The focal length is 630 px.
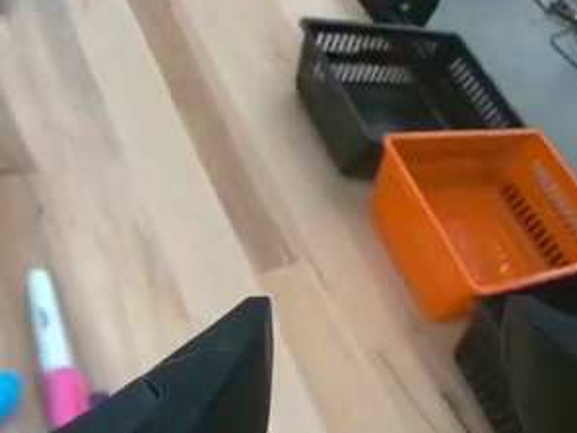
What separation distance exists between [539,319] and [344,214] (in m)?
0.316

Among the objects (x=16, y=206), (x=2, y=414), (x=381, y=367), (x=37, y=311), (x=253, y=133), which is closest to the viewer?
(x=2, y=414)

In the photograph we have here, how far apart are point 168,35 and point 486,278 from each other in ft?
0.905

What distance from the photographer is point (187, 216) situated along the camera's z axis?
0.357m

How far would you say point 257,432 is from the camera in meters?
0.092

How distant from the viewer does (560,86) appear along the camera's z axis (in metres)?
2.626

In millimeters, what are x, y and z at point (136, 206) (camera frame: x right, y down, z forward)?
(-82, -5, 348)

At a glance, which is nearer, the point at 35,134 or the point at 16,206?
the point at 16,206

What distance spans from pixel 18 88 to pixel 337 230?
203mm

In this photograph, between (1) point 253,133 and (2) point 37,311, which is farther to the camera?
(1) point 253,133

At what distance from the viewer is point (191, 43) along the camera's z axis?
450mm

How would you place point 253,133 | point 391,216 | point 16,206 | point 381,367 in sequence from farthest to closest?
point 253,133
point 391,216
point 381,367
point 16,206

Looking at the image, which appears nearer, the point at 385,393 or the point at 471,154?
the point at 385,393

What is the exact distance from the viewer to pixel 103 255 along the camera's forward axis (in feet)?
1.060

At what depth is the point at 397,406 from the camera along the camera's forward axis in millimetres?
333

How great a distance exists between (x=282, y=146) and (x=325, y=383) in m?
0.166

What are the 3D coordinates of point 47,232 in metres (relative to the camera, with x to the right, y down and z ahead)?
(-0.118, 0.008, 0.319)

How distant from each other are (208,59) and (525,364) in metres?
0.389

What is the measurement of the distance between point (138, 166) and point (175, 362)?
0.979ft

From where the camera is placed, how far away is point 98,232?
1.081 ft

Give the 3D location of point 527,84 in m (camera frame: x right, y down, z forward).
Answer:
(0.985, -0.543, 2.522)

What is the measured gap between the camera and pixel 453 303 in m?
0.350

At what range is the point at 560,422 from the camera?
0.272 ft
